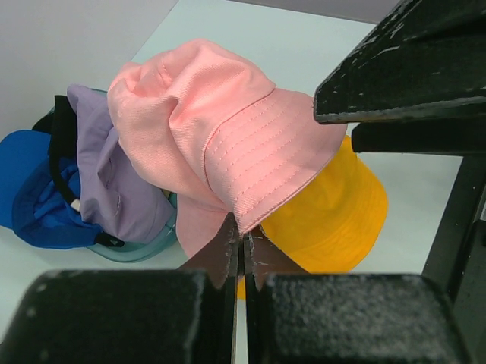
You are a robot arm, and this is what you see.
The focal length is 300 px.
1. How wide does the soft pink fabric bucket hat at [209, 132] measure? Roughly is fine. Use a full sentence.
To fit around the soft pink fabric bucket hat at [209, 132], the fingers should spread 10 cm.
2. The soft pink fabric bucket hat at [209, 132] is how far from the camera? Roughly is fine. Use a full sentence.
From where the picture was taken, the soft pink fabric bucket hat at [209, 132] is about 14 cm away.
